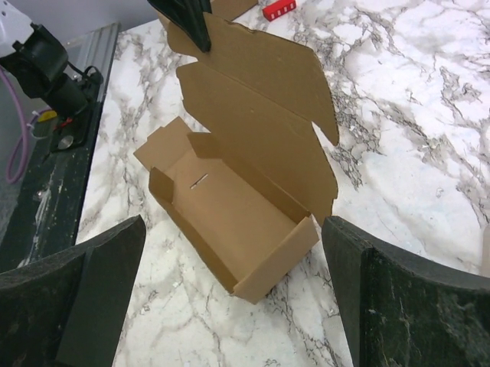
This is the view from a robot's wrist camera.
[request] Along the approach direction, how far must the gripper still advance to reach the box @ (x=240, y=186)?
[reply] about 161mm
